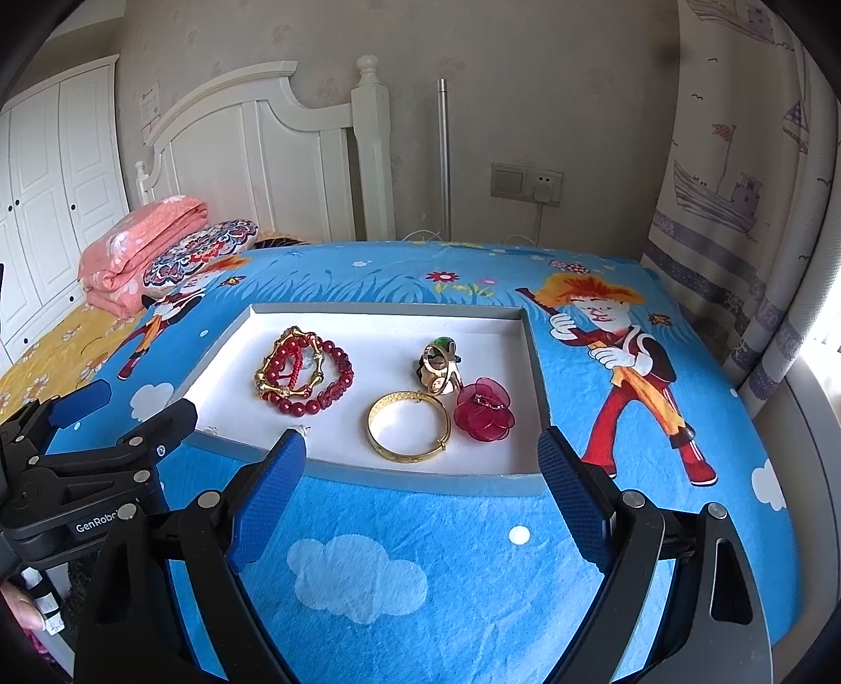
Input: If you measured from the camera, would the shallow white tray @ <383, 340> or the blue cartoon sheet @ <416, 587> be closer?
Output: Measured from the camera, the closer of the shallow white tray @ <383, 340> and the blue cartoon sheet @ <416, 587> is the blue cartoon sheet.
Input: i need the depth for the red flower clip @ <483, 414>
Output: The range from the camera to the red flower clip @ <483, 414> is 20.7 centimeters.
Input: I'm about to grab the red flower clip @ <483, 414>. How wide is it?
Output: The width across the red flower clip @ <483, 414> works out to 4.4 centimeters.
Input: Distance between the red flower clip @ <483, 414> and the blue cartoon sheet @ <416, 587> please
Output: Going straight from the red flower clip @ <483, 414> to the blue cartoon sheet @ <416, 587> covers 11.7 centimeters.
